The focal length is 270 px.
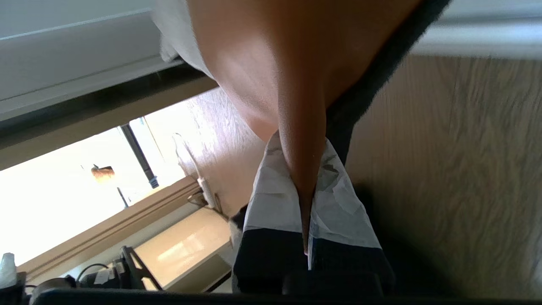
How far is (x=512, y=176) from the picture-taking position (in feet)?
1.108

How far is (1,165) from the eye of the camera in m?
0.574

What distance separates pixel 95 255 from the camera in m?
1.596

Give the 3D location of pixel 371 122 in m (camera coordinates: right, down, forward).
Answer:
(0.169, -0.053, 0.469)

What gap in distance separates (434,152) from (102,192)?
131.16 inches

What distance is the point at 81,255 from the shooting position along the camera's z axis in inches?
61.27

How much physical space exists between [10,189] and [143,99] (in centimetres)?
270.9

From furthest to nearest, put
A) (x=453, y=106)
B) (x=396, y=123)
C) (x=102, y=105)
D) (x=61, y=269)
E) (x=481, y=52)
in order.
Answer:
(x=61, y=269), (x=102, y=105), (x=396, y=123), (x=453, y=106), (x=481, y=52)

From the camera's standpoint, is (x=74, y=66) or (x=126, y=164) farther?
(x=126, y=164)

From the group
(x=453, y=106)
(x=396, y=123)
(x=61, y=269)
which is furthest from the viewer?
(x=61, y=269)

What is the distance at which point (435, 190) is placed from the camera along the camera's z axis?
0.434 m

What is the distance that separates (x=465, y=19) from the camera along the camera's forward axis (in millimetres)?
245

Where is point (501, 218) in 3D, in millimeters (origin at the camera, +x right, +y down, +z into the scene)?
(314, 90, 373)

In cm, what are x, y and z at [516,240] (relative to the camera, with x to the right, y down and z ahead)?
(33.3, 12.0, 37.0)

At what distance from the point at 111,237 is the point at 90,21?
149.9cm

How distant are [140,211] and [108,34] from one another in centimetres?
146.9

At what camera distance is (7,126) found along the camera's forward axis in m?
0.604

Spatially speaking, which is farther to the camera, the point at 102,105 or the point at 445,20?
the point at 102,105

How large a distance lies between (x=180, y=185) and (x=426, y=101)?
1.800 meters

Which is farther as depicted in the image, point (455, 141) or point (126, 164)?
point (126, 164)

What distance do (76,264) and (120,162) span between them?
5.580 ft

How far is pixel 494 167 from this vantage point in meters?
0.349

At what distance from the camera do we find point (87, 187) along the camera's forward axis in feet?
9.358
